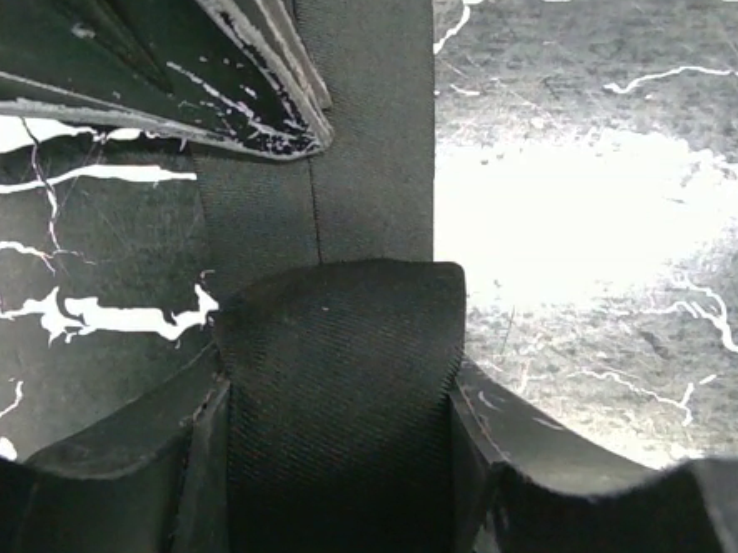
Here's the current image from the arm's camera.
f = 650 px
| pixel (468, 340)–pixel (237, 355) distance (m) | 0.064 |
| pixel (680, 345)–pixel (588, 448) distance (m) | 0.086 |
| pixel (155, 264)–pixel (552, 362) distance (m) | 0.098 |
| pixel (680, 345) distance to camera (m) | 0.158 |
| pixel (237, 355) vs pixel (155, 264) closest | pixel (237, 355) |
| closest to lens, pixel (552, 362) or pixel (588, 448) | pixel (588, 448) |
